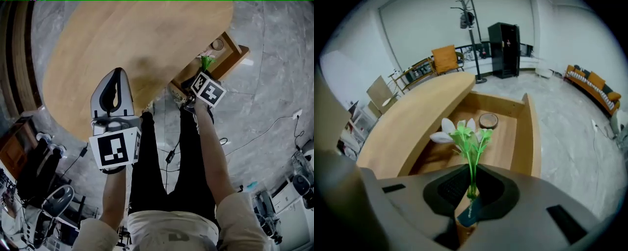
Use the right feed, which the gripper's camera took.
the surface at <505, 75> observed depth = 47 inches
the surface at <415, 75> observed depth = 45 inches
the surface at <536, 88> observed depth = 35 inches
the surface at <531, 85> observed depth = 38 inches
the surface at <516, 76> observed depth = 47 inches
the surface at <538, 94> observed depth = 32 inches
